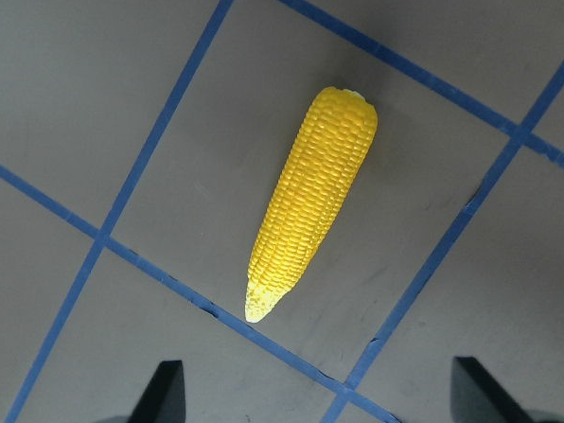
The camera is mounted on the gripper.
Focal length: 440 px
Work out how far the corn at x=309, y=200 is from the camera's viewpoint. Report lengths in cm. about 29.7 centimeters
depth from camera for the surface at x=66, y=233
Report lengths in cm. about 37.6 centimeters
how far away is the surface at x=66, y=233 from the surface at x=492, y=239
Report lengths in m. about 0.346 meters
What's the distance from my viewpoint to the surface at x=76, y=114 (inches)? about 14.2 inches
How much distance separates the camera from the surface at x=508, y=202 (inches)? about 12.7 inches
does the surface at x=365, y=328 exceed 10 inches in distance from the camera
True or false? true
